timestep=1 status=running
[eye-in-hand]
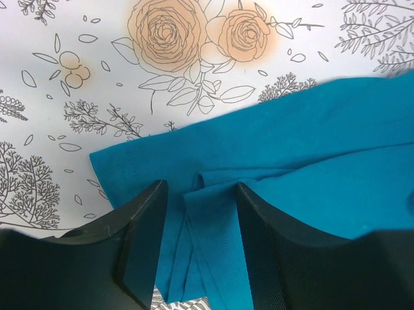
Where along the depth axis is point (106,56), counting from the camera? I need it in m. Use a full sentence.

Relative to the camera, point (106,56) sits at a depth of 0.128 meters.

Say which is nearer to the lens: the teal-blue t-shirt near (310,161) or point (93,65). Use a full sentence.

In the comparison between the teal-blue t-shirt near (310,161) and point (93,65), the closer to the camera is point (93,65).

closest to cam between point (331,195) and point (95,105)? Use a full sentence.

Between point (95,105) and point (331,195), the nearer to the camera turns out to be point (95,105).

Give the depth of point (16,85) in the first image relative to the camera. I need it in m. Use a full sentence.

The estimated depth of point (16,85) in the first image from the camera is 0.126 meters.

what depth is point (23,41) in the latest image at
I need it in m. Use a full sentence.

Point (23,41) in the latest image is at a depth of 0.121 meters.

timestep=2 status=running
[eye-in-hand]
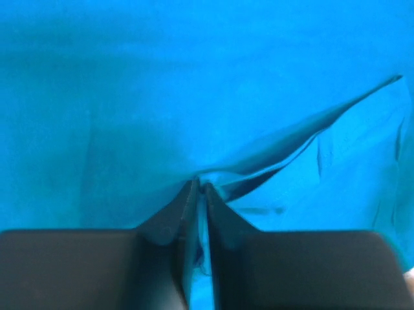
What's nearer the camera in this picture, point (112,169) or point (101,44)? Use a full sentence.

Between point (112,169) and point (101,44), the one more in the foreground is point (101,44).

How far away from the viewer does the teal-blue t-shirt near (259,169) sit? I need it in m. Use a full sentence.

From the viewpoint of this photo, the teal-blue t-shirt near (259,169) is 0.165 meters away.

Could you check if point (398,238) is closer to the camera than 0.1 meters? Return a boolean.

false

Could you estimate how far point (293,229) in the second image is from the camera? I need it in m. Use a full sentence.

From where the picture was taken, point (293,229) in the second image is about 0.196 meters away.

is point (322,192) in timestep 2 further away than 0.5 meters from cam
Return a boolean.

false

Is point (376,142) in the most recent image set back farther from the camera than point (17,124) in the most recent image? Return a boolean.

true

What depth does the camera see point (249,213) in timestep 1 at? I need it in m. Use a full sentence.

The range from the camera to point (249,213) in timestep 1 is 0.106 meters.

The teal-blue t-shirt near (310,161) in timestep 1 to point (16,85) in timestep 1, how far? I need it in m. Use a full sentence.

The teal-blue t-shirt near (310,161) in timestep 1 and point (16,85) in timestep 1 are 0.170 meters apart.

